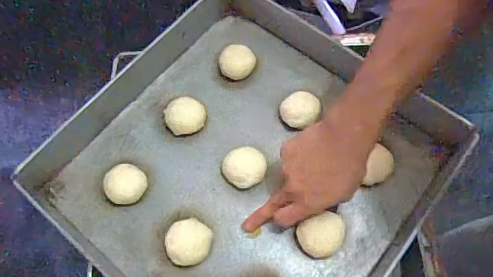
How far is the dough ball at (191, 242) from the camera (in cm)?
52.9
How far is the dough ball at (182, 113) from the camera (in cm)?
60.8
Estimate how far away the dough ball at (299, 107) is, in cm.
59.4
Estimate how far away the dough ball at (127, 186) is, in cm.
56.3
